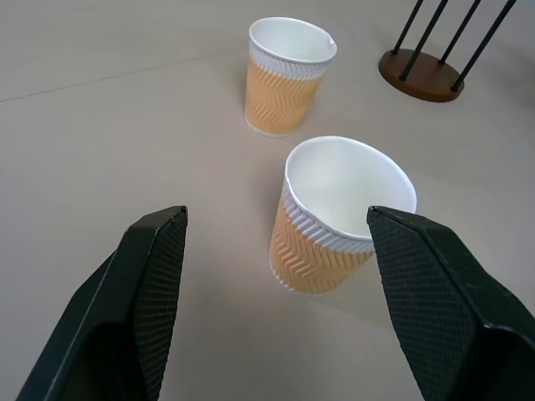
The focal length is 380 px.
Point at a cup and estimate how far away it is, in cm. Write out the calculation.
Pixel: (337, 175)
Edges: (270, 265), (380, 152)
Span in pixels = sqrt((380 - 270)^2 + (265 - 152)^2) = 158 px
True span ≈ 9.4 cm
Depth = focal length * true span / span in pixels = 380 * 9.4 / 158 = 22.6 cm
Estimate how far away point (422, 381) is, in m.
0.07
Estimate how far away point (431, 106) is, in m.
0.41
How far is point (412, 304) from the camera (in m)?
0.08
